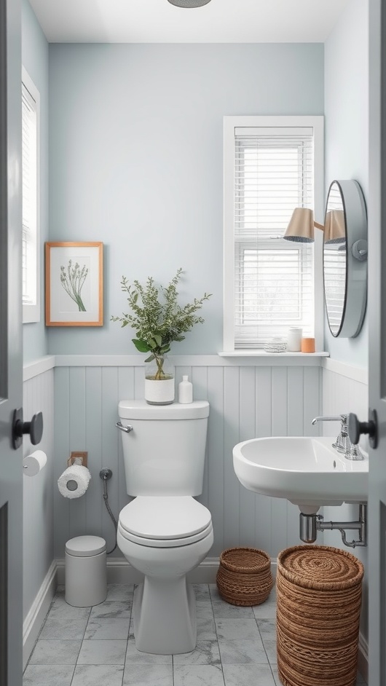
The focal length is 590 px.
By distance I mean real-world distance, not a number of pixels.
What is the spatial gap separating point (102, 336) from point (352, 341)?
1209 mm

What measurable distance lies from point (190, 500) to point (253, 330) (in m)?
0.89

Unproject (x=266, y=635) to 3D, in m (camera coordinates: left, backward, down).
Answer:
(-0.31, -2.45, 1.21)

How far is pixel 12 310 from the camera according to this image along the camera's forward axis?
46.0 inches

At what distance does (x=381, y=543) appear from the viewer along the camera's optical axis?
116cm

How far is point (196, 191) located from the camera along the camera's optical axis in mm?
2898

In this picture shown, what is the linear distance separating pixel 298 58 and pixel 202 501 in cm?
222

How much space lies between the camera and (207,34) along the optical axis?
2.77 meters

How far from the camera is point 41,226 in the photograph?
2740 millimetres

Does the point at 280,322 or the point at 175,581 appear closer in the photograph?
the point at 175,581

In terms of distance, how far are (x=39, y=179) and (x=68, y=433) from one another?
3.99ft

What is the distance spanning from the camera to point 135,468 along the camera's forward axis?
2731 millimetres

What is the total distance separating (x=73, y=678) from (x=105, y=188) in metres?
2.10

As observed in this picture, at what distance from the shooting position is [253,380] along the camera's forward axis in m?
2.91

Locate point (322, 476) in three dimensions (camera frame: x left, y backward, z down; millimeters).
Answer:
(-406, -1864, 420)

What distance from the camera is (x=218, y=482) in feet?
9.61

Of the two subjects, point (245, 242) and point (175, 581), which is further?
point (245, 242)

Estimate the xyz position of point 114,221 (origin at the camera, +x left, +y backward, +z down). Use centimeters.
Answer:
(38, -289, -60)

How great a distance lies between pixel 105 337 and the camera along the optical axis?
2923mm

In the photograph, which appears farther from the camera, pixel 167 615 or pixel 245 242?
pixel 245 242

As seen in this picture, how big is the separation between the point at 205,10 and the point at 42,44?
0.77m
